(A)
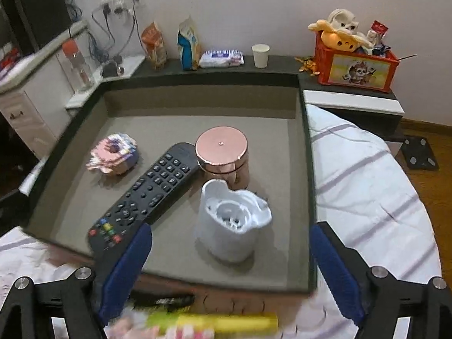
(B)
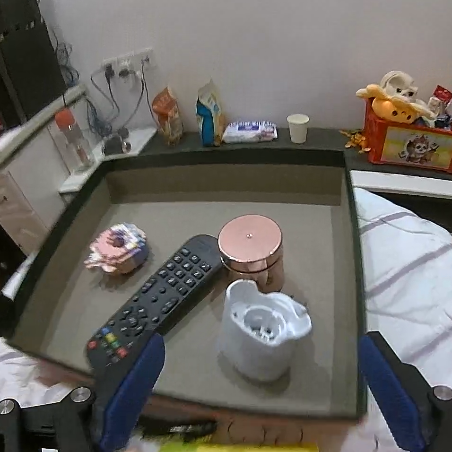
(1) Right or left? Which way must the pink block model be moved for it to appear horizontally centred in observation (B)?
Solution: Right
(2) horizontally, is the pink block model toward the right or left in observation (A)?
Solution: Left
